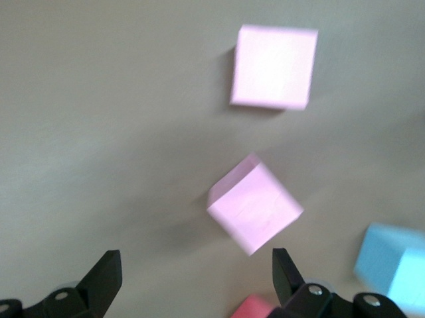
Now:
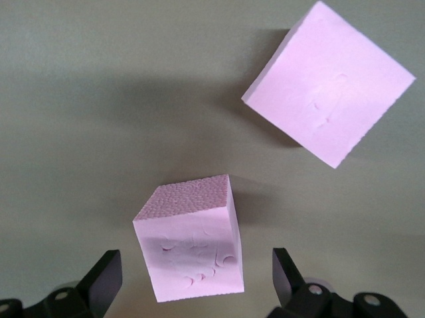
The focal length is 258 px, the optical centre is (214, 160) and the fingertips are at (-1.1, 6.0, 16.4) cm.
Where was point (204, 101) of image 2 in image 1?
[211, 115]
